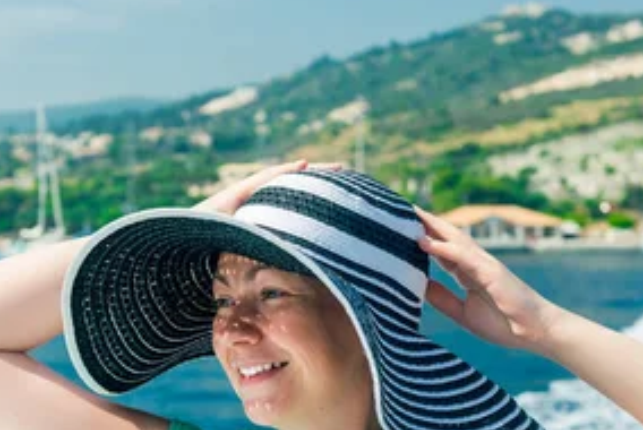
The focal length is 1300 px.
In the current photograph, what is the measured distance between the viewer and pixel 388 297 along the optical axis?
4.75 ft

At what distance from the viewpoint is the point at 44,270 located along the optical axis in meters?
1.58

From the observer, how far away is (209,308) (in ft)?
5.64

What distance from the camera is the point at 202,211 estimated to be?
55.9 inches

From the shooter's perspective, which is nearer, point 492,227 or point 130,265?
point 130,265

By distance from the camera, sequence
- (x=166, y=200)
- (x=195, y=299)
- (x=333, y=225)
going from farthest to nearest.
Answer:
(x=166, y=200) → (x=195, y=299) → (x=333, y=225)

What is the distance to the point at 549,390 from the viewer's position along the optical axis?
1463cm

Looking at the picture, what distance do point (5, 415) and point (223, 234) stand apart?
37cm

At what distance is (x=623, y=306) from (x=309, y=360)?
38.0 m

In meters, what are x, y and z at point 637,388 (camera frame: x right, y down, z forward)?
(0.35, 0.19, 1.46)

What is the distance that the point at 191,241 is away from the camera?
1.53 m

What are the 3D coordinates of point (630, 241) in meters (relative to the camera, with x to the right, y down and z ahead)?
(18.97, 1.65, 81.11)

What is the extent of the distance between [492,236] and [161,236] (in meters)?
74.9

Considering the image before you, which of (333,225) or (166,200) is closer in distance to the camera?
(333,225)

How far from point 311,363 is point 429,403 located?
0.46 feet

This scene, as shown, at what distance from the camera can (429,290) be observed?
1.59 meters

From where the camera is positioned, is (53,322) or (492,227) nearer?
(53,322)

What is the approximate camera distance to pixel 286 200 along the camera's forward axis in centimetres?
144

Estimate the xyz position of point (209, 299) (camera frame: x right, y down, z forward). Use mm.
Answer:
(-148, 112, 1707)

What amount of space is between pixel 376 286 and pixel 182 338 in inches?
15.2

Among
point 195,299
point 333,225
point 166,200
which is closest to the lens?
point 333,225

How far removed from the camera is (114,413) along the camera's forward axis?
5.11ft

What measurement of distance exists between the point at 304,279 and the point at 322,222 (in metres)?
0.07
